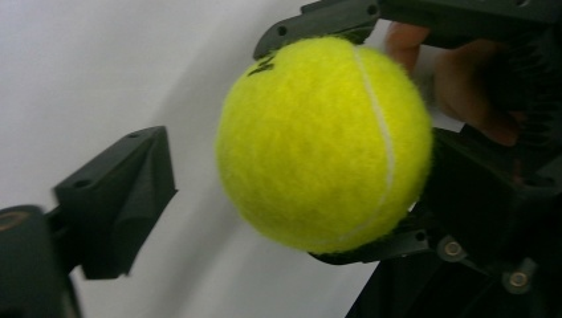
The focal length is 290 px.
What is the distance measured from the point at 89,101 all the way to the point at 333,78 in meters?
0.126

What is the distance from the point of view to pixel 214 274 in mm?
164

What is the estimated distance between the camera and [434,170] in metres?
0.086

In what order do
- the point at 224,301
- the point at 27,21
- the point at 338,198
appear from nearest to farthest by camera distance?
the point at 338,198 < the point at 27,21 < the point at 224,301

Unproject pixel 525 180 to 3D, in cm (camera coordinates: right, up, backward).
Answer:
(5.7, -0.5, -6.6)

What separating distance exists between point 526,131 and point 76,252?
13.9 cm

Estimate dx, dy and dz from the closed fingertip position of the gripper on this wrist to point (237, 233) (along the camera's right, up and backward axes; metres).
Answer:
(-0.035, -0.037, -0.052)

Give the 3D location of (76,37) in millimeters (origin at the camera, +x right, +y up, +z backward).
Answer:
(-97, 58, -136)

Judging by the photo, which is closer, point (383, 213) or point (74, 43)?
point (383, 213)

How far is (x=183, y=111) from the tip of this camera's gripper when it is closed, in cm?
7.9

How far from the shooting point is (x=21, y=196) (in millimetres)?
139

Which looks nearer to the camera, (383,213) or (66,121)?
(383,213)

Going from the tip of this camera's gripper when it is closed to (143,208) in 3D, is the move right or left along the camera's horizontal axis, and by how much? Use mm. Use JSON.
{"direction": "left", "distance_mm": 44}

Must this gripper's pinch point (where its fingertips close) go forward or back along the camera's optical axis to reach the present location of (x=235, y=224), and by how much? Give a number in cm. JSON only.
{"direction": "forward", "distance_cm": 5.2}

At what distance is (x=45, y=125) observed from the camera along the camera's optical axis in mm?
137

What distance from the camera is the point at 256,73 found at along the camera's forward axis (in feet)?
0.278

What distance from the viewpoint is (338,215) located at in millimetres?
81

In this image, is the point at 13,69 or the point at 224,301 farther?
the point at 224,301

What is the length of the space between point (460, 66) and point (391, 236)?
3.70 inches

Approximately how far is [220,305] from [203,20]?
159mm

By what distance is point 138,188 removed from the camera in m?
0.072

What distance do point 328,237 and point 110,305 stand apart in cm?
13.8

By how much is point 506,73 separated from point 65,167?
212 millimetres

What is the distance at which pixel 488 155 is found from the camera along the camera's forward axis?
0.250 feet

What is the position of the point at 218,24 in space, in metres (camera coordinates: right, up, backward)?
(-0.032, 0.070, -0.150)

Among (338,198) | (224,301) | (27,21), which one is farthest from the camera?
(224,301)

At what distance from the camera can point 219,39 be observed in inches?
5.94
